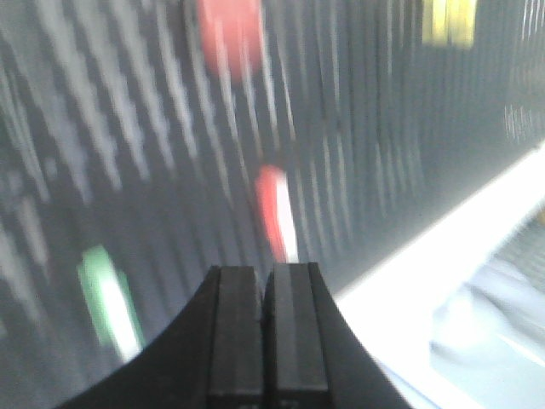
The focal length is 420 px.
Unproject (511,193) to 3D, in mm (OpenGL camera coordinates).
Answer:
(336, -14, -571)

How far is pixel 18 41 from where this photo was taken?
0.20 metres

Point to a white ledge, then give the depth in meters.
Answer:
[443,256], 0.455 meters

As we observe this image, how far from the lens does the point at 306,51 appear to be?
31.0 cm

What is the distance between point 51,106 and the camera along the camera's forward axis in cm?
21.6

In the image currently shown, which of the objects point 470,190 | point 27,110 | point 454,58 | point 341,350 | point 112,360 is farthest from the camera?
point 470,190

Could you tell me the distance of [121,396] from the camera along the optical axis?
0.204 ft

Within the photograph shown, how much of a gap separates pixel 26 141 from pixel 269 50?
0.16 meters

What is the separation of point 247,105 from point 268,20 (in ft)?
0.19

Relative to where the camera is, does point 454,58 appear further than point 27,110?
Yes

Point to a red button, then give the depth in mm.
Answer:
[231,35], 268 mm

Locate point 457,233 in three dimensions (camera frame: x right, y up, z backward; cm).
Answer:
(22.9, -5.9, -49.5)

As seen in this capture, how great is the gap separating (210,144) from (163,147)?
1.34 inches

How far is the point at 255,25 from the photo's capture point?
10.89 inches

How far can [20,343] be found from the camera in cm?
24.7

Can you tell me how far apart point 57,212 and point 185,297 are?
0.387 ft

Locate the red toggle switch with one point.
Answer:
[277,214]

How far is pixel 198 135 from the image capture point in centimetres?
27.4

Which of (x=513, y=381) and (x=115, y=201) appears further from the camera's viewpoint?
(x=513, y=381)

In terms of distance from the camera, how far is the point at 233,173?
0.30 meters
